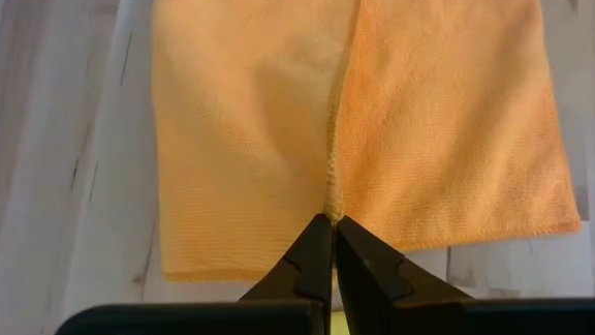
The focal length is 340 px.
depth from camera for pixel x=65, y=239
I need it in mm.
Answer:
approx. 200 mm
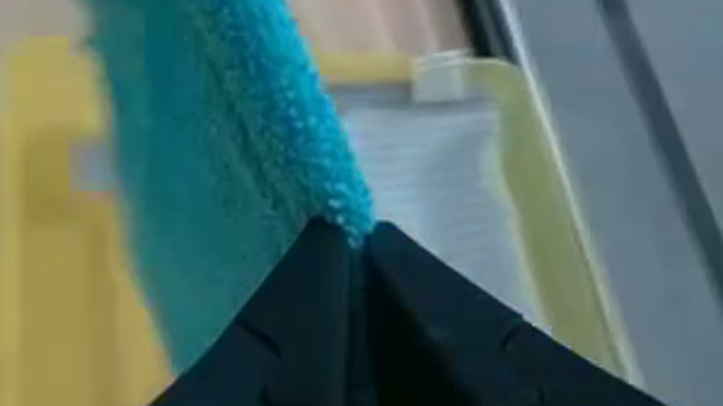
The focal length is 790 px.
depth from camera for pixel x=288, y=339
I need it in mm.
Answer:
approx. 72 mm
